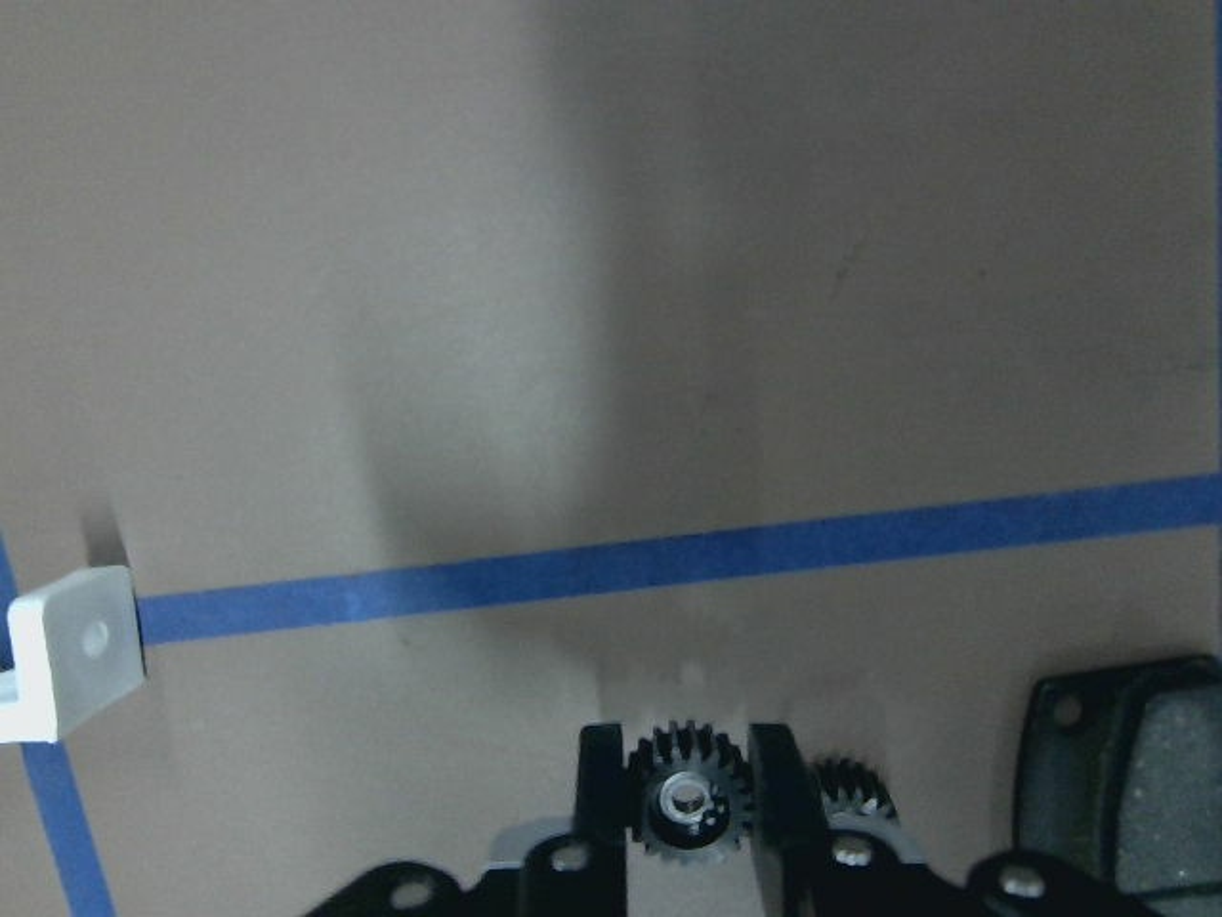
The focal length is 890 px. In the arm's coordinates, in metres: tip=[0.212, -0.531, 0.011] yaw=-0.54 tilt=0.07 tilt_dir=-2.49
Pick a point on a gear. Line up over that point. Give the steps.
Gear: at (688, 805)
Where the gripper would land: (684, 779)
Error right in the picture ≈ 0.001 m
Error up in the picture ≈ 0.003 m
Picture right, in the arm's axes = (cos(yaw), sin(yaw)) = (cos(-0.54), sin(-0.54)) = (0.858, -0.514)
Picture up, in the arm's axes = (-sin(yaw), cos(yaw)) = (0.514, 0.858)
Move = error right × picture right + error up × picture up = 0.001 × (0.858, -0.514) + 0.003 × (0.514, 0.858) = (0.002, 0.002) m
Goal = tip + move = (0.212, -0.531) + (0.002, 0.002) = (0.214, -0.529) m
Length of the move = √(0.002² + 0.002²) = 0.003 m
Lined up already (within 0.02 m)? 0.003 < 0.02, so yes
